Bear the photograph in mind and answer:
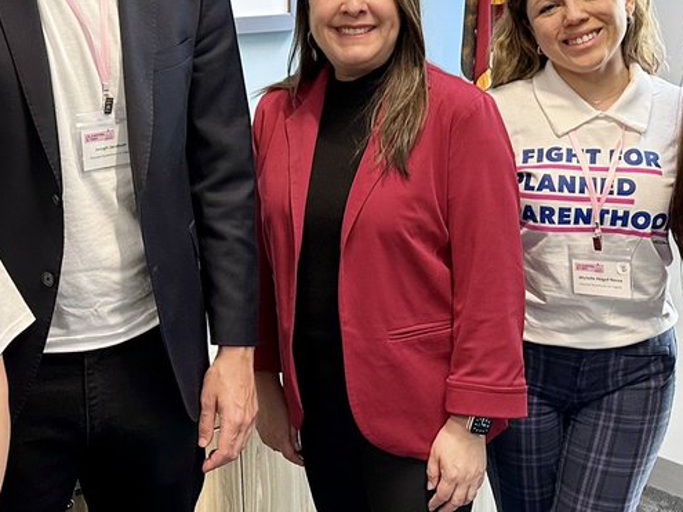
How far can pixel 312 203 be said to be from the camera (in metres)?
1.68

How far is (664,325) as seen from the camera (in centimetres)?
196

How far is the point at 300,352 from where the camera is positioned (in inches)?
67.7

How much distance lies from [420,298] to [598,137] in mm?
473

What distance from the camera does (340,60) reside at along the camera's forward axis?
5.41ft

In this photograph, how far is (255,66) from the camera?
284 centimetres

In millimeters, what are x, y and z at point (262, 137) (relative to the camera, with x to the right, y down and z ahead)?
(-132, -199, 1777)

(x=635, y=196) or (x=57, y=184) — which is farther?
(x=635, y=196)

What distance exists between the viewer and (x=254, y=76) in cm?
285

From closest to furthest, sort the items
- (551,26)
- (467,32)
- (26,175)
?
(26,175) → (551,26) → (467,32)

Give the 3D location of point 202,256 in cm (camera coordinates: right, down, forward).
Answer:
(-22, 0, 165)

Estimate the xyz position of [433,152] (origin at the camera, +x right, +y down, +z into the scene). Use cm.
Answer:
(14, -16, 164)

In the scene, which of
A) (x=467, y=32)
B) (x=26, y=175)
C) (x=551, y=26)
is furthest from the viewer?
(x=467, y=32)

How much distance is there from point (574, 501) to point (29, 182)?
110cm

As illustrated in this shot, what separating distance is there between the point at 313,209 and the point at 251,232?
11 centimetres

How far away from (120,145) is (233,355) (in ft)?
1.20

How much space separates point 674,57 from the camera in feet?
11.8

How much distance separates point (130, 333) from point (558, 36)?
89cm

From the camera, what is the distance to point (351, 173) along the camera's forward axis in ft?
5.47

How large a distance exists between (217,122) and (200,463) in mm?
530

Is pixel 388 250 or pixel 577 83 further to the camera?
pixel 577 83

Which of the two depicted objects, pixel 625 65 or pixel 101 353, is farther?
pixel 625 65

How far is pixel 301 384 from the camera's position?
5.68ft
